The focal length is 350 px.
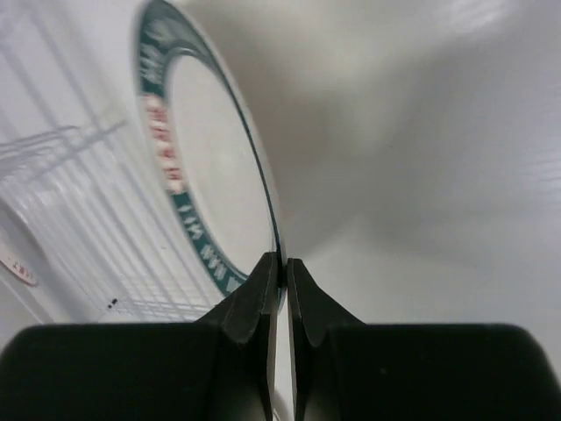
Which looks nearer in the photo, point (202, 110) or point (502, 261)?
point (502, 261)

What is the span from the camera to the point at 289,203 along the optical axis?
23.2 cm

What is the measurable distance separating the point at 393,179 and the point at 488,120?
0.173 ft

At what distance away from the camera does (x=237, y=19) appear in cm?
18.6

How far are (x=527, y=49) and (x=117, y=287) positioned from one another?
0.486 meters

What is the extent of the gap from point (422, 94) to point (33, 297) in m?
0.833

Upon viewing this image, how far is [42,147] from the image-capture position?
375 mm

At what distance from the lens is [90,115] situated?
0.300m

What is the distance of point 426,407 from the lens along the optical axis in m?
0.030

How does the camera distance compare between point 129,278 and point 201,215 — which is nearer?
point 201,215

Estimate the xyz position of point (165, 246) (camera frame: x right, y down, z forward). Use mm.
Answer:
(-121, 31, 343)

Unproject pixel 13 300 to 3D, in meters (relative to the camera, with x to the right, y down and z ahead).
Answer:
(-0.550, 0.172, 0.685)

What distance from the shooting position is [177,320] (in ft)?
1.375

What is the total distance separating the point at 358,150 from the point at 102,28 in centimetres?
20.1

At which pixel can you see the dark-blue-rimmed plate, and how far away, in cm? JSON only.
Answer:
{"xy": [205, 171], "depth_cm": 24.1}

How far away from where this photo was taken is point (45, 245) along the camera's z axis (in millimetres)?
529

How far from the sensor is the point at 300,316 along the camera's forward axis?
8.1 cm

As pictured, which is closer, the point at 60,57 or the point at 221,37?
the point at 221,37
